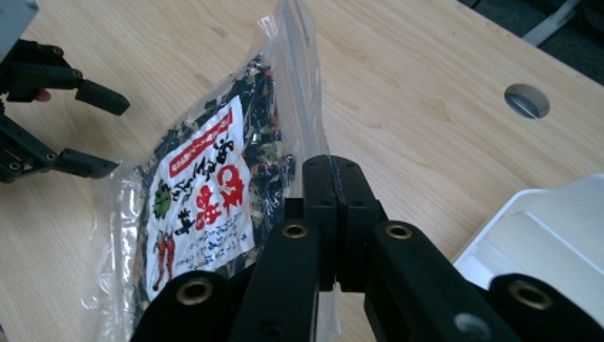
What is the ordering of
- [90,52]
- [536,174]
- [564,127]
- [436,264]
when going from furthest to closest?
[90,52] > [564,127] > [536,174] > [436,264]

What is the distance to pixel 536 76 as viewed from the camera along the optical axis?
35.9 cm

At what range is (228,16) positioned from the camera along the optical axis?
1.281 feet

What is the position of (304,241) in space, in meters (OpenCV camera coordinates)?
(0.001, 0.016, 0.071)

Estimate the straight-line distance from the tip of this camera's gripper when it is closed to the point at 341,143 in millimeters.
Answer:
209

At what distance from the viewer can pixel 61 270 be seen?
10.16 inches

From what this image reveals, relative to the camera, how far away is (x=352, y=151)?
31.1cm

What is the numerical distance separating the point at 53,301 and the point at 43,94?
0.17 metres

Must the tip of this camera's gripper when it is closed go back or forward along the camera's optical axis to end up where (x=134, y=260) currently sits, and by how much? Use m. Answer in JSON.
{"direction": "forward", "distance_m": 0.144}

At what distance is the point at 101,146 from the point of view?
31.0cm

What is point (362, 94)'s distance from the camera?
342 mm

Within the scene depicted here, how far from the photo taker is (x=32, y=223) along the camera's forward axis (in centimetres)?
27.5

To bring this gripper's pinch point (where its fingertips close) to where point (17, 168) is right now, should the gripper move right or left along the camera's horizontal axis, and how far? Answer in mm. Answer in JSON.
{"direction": "left", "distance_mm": 204}

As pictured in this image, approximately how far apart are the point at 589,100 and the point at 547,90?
0.04 metres

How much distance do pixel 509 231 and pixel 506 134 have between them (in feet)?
0.42

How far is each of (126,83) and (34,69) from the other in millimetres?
107

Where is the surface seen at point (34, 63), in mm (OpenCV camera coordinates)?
(-211, -86, 244)

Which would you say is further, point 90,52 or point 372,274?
point 90,52

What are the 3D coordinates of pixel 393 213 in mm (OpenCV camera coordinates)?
(86, 38, 284)

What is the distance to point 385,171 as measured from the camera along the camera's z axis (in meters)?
0.30

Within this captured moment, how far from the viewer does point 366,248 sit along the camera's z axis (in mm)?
81

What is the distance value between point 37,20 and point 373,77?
0.42m

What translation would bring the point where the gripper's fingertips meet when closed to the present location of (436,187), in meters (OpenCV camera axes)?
(0.121, 0.007, 0.183)

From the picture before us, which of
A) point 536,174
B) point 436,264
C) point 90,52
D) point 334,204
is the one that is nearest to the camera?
point 436,264

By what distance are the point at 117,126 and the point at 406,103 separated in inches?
12.15

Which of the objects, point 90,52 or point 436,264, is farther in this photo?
point 90,52
